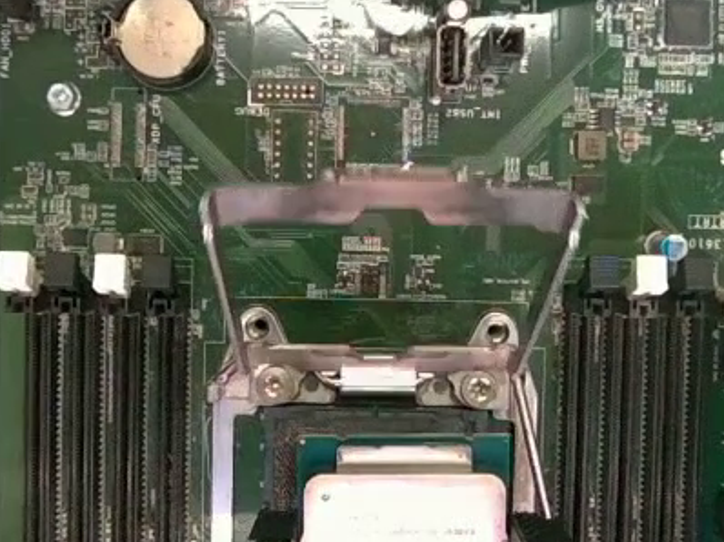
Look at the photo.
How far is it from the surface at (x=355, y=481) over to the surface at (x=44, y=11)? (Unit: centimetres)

12.9 cm

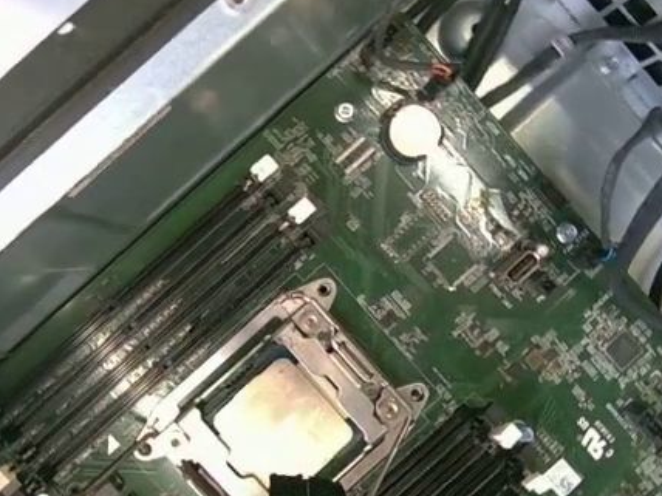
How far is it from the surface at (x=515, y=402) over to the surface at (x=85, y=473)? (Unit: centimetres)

17.6 cm

